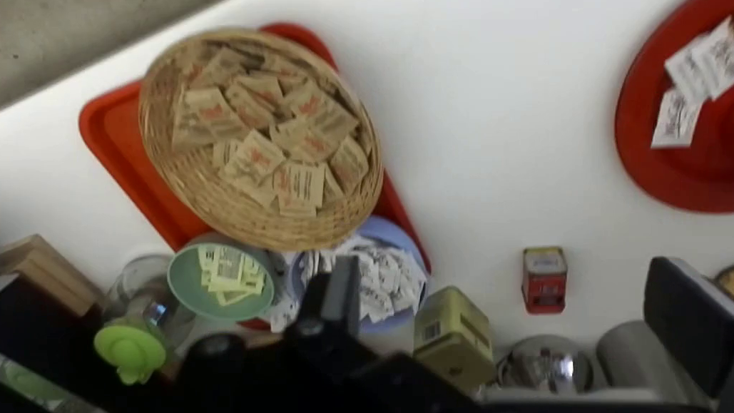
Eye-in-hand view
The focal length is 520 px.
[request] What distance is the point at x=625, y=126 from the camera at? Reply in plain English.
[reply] Maybe 496mm.
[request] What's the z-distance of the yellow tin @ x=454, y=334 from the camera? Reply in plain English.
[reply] It's 584mm away.
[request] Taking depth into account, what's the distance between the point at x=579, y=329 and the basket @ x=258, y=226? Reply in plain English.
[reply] Looks like 437mm.
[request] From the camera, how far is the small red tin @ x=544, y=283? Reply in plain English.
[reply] About 576mm from the camera.
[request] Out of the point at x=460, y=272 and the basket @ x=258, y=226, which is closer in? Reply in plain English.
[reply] It's the basket @ x=258, y=226.
